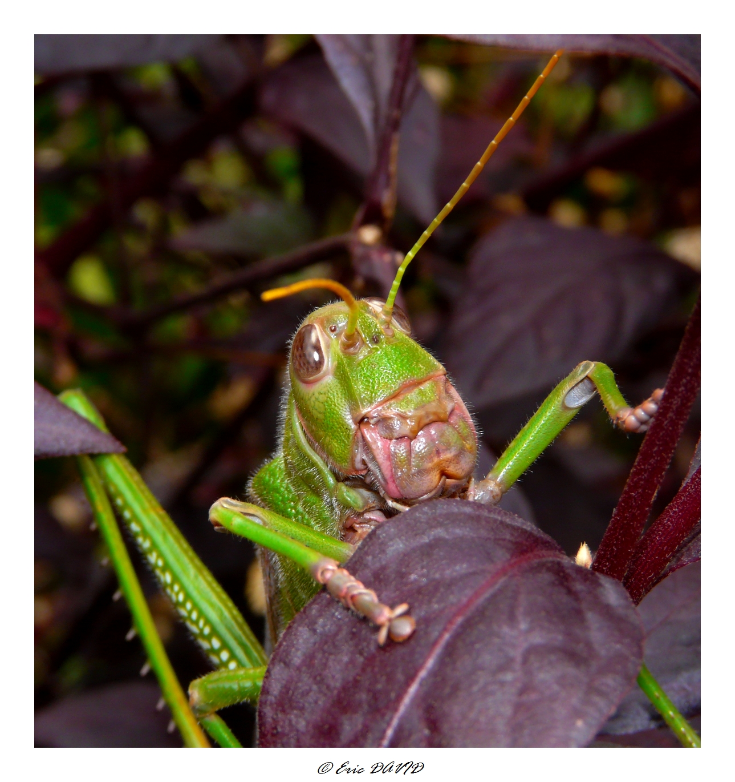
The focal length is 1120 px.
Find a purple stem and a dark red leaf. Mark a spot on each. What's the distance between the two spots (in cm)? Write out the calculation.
Purple stem: at (653, 456), depth ≈ 9.7 cm
Dark red leaf: at (462, 644), depth ≈ 8.2 cm
Difference across the image ≈ 2.2 cm
Depth difference = 9.7 - 8.2 = 1.5 cm
Straight-line distance = sqrt(difference across the image^2 + depth difference^2) = sqrt(2.2^2 + 1.5^2) = 2.7 cm
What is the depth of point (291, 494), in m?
0.131
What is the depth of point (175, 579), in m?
0.136
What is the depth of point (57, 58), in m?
0.133
